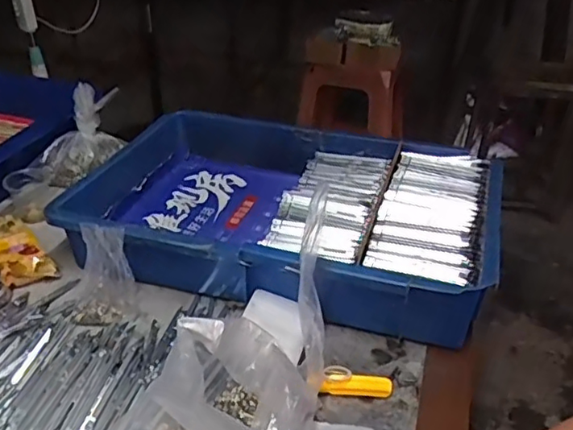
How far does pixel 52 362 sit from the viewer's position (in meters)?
0.46

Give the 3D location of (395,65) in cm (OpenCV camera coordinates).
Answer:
(31.5, -43.2, 169.8)

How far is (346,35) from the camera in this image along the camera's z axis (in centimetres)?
163.5

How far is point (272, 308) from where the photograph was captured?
53.0cm

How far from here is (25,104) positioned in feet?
2.86

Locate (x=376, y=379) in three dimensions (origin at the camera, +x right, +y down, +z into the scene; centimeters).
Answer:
(7.3, 13.3, 47.1)

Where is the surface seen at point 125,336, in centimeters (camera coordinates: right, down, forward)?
(-13.7, 10.3, 49.5)

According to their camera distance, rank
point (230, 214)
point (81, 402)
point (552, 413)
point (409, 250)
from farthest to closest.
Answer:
point (552, 413) > point (230, 214) > point (409, 250) > point (81, 402)

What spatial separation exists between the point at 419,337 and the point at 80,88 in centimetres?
49.9

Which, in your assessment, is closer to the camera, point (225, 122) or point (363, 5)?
point (225, 122)

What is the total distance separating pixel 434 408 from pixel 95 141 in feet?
1.70

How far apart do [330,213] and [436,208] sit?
106 millimetres

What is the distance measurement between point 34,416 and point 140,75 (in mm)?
1631

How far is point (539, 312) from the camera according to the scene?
1.42 meters

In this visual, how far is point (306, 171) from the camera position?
69.2 centimetres

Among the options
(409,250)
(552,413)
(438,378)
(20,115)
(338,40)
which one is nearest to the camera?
(438,378)

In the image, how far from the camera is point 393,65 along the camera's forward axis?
168.0cm

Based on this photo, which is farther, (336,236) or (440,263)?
(336,236)

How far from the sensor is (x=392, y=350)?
0.52 metres

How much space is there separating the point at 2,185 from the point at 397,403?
1.593ft

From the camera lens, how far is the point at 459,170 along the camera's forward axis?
0.65m

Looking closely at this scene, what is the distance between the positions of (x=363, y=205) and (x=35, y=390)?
35.5 centimetres

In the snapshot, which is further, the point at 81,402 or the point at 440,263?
the point at 440,263
